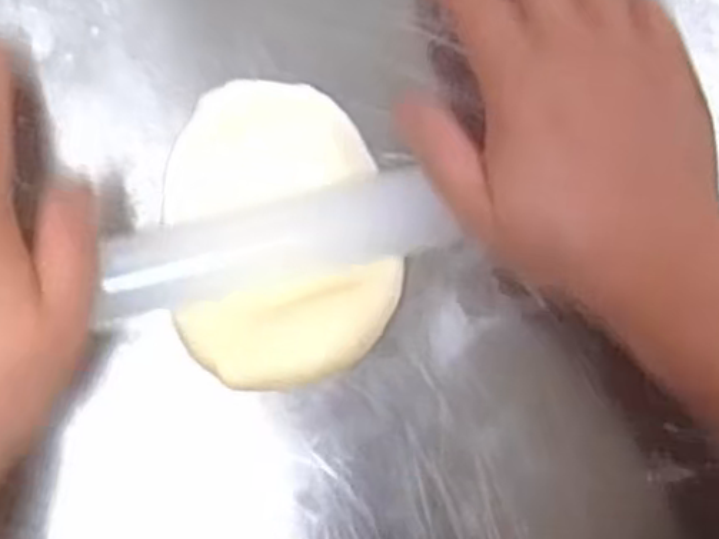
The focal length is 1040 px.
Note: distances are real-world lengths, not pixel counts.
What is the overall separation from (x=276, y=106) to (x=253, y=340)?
0.299 feet

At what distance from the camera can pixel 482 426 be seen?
0.401m

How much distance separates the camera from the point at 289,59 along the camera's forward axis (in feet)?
1.400

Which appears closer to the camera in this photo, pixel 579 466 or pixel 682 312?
pixel 682 312

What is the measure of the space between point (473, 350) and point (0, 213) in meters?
0.175

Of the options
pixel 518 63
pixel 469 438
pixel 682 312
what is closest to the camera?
pixel 682 312

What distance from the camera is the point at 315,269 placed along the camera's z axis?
40.0 centimetres

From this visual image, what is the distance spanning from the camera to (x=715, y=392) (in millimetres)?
321

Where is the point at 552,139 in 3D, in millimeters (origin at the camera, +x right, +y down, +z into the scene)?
(65, -44, 347)

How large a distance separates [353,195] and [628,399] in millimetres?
133

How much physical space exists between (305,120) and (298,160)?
16mm

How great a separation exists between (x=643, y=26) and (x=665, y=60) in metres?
0.016

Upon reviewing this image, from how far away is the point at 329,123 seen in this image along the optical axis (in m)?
0.409

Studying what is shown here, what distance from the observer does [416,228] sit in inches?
16.08

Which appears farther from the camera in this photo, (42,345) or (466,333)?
(466,333)

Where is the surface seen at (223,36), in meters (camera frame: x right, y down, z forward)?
(-0.053, -0.093, 0.428)

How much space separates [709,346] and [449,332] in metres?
0.114

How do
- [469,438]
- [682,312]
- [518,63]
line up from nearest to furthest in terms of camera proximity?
[682,312]
[518,63]
[469,438]

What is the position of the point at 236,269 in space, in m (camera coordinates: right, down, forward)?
(-0.045, 0.000, 0.397)

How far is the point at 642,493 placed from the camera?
1.294 feet

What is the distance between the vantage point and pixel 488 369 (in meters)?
0.404

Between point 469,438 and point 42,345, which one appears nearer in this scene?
point 42,345

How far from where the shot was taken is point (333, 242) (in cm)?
40.4
